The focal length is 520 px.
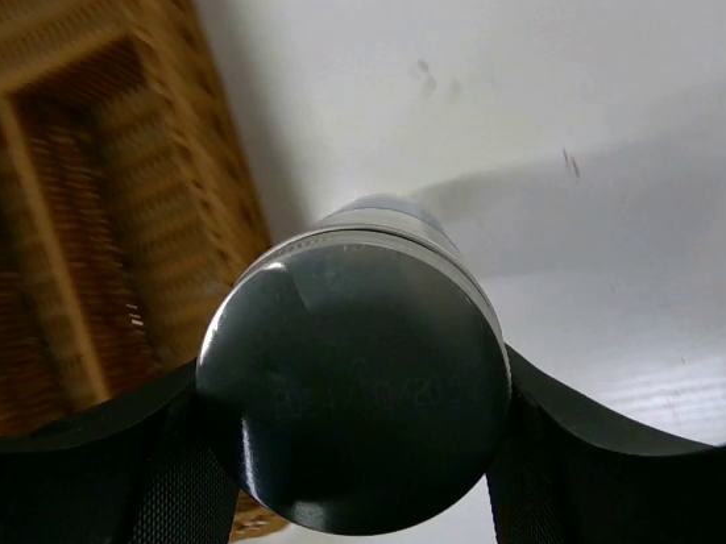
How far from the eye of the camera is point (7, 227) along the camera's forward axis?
348mm

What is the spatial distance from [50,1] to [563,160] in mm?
320

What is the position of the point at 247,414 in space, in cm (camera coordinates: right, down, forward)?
(-2.1, 2.6, 9.5)

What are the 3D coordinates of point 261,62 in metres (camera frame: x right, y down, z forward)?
(-0.059, -0.122, 0.303)

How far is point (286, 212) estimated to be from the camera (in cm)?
31.1

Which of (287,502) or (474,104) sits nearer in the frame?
(287,502)

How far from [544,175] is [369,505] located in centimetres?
22.5

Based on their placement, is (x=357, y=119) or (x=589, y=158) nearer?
(x=589, y=158)

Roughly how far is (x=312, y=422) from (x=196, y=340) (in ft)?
0.825

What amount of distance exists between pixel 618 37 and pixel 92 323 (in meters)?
0.320

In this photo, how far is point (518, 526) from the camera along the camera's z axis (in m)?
0.093

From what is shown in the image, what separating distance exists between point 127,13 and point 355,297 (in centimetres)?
24.0

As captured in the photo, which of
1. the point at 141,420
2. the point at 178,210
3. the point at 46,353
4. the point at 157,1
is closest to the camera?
the point at 141,420

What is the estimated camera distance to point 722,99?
9.83 inches

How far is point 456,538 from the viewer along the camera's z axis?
1.032 ft

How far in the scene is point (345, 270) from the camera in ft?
0.290

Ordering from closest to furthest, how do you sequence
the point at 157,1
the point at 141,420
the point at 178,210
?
the point at 141,420
the point at 157,1
the point at 178,210

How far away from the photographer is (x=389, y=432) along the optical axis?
93 mm

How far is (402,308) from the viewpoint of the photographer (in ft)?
0.290

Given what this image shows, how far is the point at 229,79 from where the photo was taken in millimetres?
309

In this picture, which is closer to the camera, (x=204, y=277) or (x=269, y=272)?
(x=269, y=272)

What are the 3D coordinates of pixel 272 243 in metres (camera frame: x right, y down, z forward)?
(-0.054, -0.017, 0.312)

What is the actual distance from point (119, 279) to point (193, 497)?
253 mm
